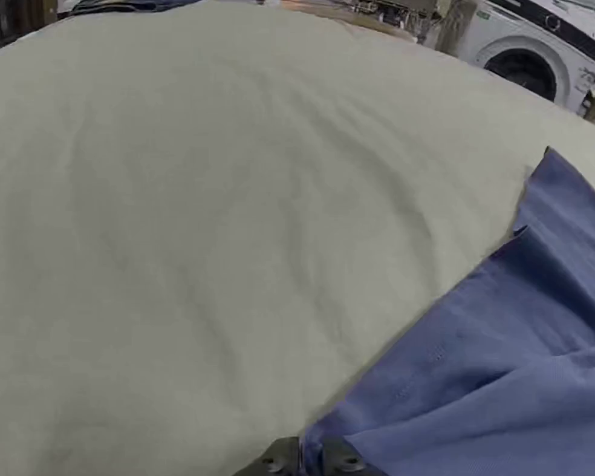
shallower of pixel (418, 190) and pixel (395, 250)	pixel (395, 250)
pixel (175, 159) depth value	221 millimetres
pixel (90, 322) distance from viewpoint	133 millimetres
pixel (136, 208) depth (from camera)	185 millimetres
